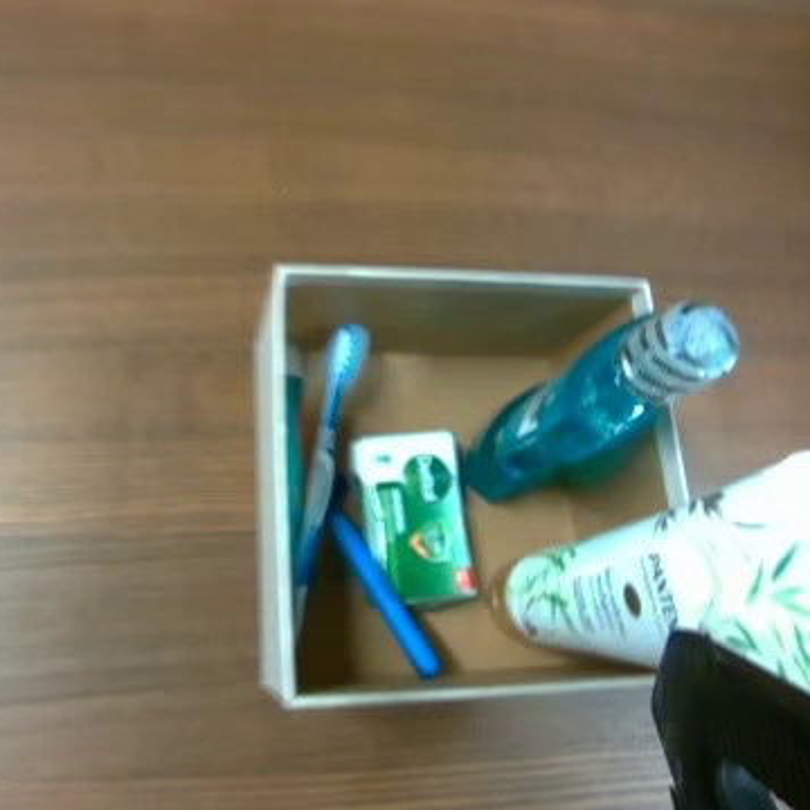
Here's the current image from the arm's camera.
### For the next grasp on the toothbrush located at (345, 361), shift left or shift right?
Right.

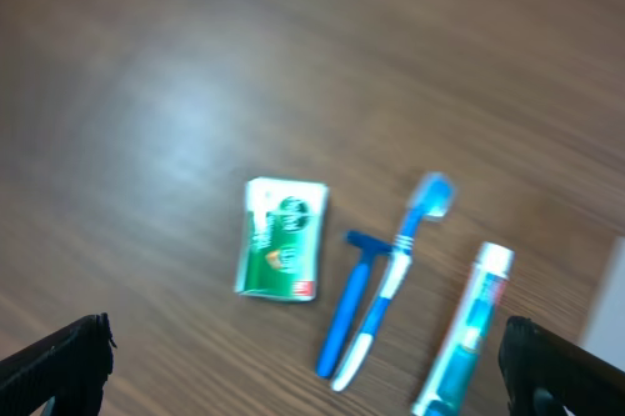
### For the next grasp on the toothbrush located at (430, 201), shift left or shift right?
Right.

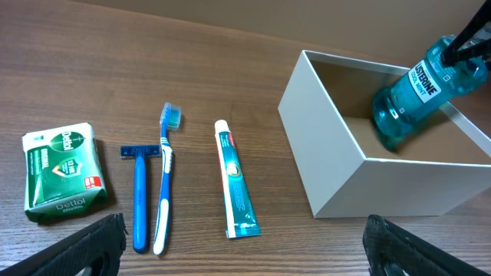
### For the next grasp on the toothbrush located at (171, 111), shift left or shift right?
Left.

